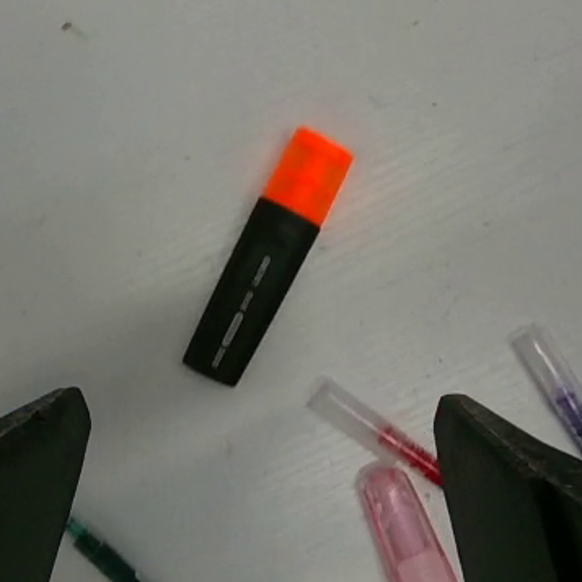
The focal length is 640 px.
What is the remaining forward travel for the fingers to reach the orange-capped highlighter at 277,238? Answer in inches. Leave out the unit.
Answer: 4.1
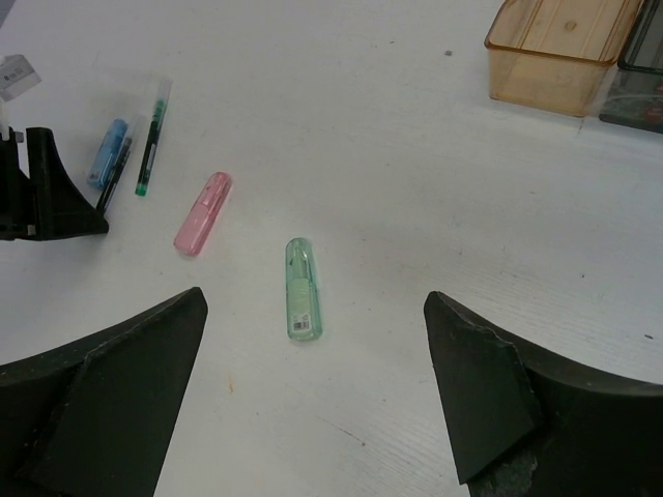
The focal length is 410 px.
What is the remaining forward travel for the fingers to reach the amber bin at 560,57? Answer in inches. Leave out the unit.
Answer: 6.9
